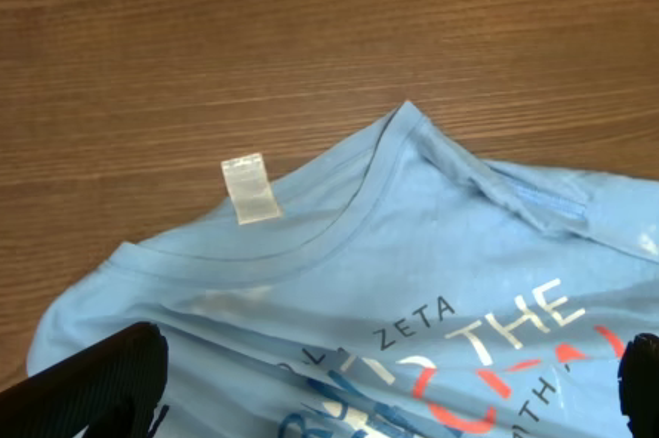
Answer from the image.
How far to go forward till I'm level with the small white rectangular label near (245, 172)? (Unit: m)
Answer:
0.219 meters
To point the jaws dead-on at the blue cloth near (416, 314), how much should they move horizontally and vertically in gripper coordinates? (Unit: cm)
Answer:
1.4 centimeters right and 14.8 centimeters down
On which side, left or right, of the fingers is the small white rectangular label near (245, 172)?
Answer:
left
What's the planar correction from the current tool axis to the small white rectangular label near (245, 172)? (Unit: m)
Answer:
0.100 meters left and 0.064 meters down
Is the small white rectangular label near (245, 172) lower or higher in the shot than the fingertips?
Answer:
higher
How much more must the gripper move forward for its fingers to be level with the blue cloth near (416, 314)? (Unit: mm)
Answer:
177 millimeters
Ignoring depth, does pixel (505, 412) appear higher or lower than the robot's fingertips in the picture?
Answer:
lower
